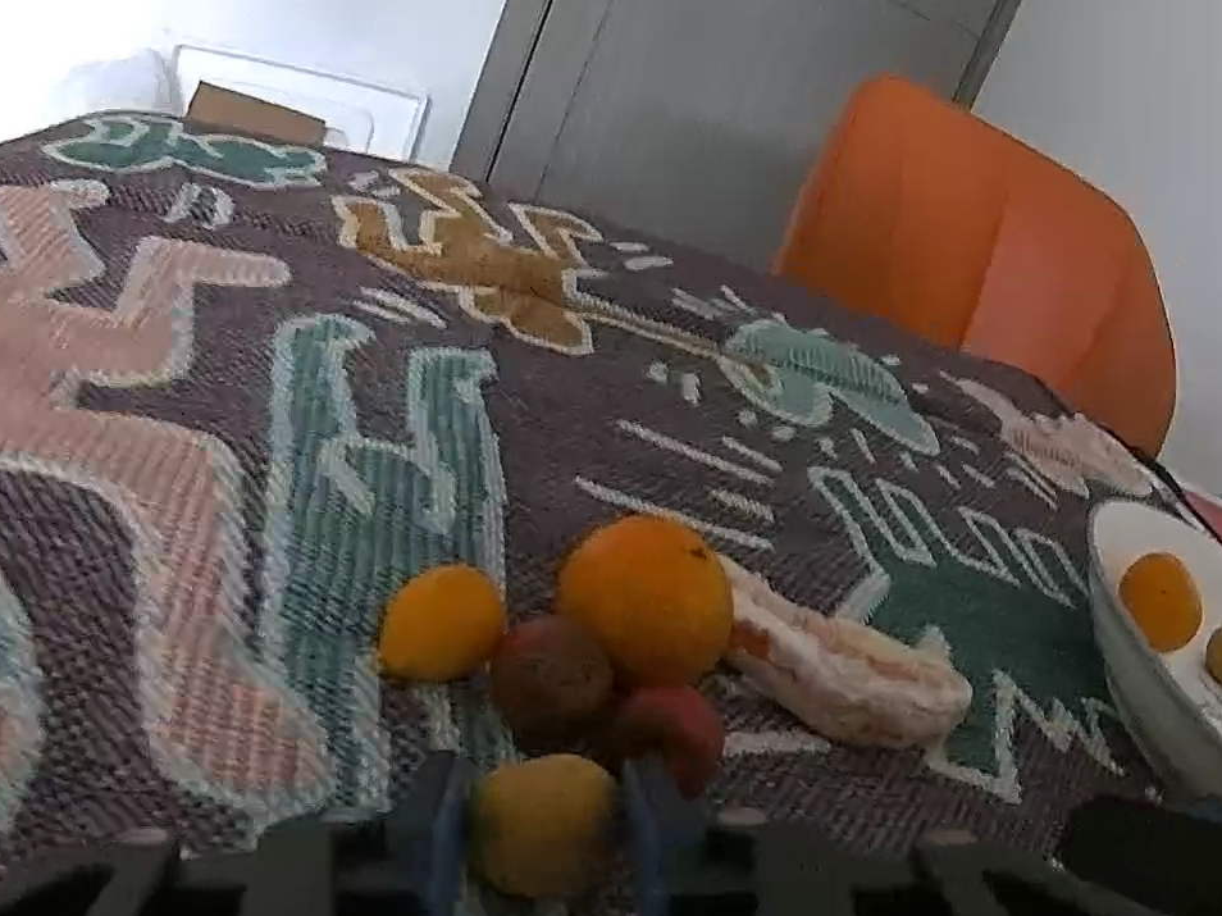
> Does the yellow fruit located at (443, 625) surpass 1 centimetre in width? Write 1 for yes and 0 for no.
1
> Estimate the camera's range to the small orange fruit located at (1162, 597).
30.6 centimetres
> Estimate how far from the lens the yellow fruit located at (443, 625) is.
18.8 centimetres
